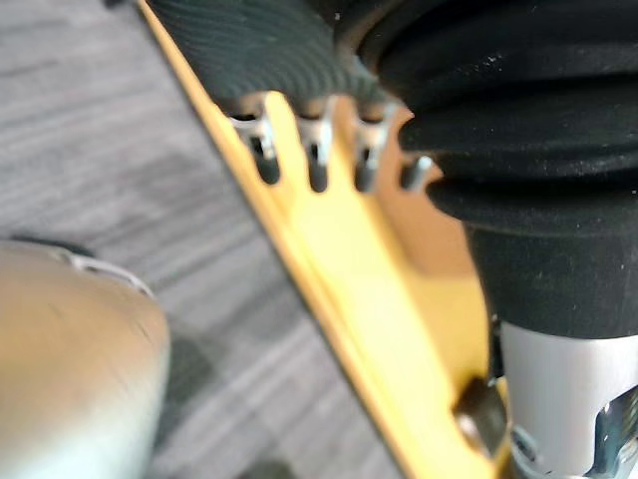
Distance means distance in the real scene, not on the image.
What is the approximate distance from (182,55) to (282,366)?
23.26 inches

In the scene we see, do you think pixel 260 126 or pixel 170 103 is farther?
pixel 170 103

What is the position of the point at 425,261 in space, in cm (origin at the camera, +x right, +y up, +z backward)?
(16.1, -1.9, -49.4)

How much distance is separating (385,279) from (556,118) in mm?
448

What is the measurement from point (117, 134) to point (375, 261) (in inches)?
18.10

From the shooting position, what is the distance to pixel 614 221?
51 millimetres

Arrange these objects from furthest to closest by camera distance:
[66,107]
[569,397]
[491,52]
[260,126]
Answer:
[66,107]
[260,126]
[569,397]
[491,52]

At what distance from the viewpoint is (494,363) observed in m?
0.090

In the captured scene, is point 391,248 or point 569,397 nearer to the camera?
point 569,397

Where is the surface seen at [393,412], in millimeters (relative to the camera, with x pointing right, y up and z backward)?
(106, -256, -480)

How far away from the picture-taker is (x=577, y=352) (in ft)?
0.216

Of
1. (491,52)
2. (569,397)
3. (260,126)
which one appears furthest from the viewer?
(260,126)

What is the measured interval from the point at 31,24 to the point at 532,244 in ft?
2.279

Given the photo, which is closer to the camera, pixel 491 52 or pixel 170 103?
pixel 491 52

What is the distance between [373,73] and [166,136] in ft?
1.805

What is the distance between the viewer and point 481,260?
76 mm

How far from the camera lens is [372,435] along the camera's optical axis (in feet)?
2.326

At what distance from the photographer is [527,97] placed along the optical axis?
0.161ft

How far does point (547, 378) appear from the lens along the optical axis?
0.074 m

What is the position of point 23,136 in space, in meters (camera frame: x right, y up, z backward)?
(-0.429, 0.162, -0.425)

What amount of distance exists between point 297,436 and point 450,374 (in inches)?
12.75

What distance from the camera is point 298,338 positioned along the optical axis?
624 millimetres

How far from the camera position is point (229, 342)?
55.1 centimetres
